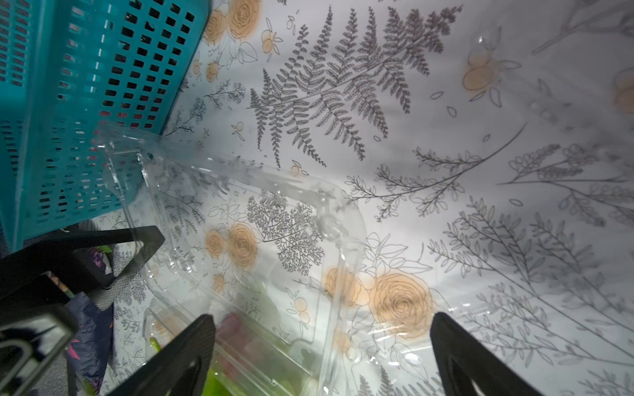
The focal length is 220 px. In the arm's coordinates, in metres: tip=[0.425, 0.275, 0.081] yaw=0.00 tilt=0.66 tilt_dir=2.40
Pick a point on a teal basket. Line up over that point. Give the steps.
Teal basket: at (68, 102)
Going straight down, the gripper lands at: (369, 275)
Error right in the picture ≈ -0.224 m
Error up in the picture ≈ 0.120 m
Picture right, in the arm's axes = (cos(yaw), sin(yaw)) = (cos(0.00), sin(0.00)) = (1.000, 0.000)
Picture up, in the arm's axes = (-sin(yaw), cos(yaw)) = (0.000, 1.000)
Move = error right × picture right + error up × picture up = -0.224 × (1.000, 0.000) + 0.120 × (0.000, 1.000) = (-0.224, 0.120) m
New position = tip + move = (0.425, 0.275) + (-0.224, 0.120) = (0.201, 0.395) m
Distance to move = √((-0.224)² + 0.120²) = 0.254 m
Lined up to begin with (within 0.02 m)? 0.254 ≥ 0.02, so no
